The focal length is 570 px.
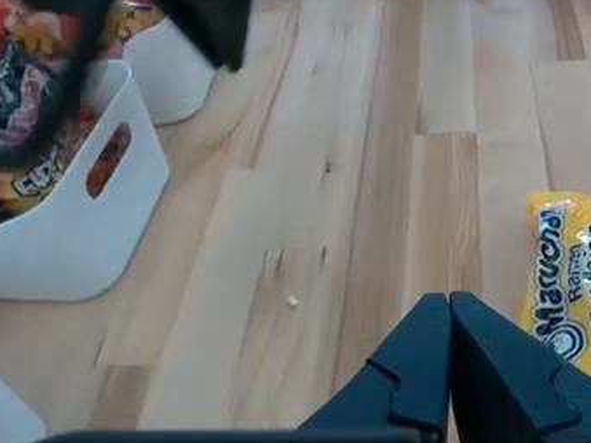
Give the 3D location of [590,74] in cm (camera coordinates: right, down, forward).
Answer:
(21.9, -11.0, 38.9)

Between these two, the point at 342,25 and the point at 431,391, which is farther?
the point at 342,25

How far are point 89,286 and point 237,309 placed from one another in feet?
0.294

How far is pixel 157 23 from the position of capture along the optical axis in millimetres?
412

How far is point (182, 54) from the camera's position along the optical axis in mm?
437

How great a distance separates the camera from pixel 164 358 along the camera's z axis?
324 mm

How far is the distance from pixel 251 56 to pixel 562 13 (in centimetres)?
27.0

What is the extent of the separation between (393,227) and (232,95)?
201 mm

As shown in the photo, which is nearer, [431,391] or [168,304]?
[431,391]

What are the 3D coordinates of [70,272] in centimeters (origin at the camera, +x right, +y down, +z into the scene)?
(-12.4, 2.9, 34.2)

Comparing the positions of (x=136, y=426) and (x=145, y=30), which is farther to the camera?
(x=145, y=30)

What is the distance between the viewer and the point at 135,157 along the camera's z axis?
377 mm

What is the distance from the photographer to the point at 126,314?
1.147ft

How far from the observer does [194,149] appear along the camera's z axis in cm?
43.8

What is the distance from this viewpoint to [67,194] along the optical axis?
317 mm

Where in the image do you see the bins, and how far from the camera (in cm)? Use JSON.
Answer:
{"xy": [91, 206], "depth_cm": 33.6}

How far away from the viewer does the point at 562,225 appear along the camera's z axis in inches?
10.87

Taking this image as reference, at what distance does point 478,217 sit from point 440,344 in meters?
0.270
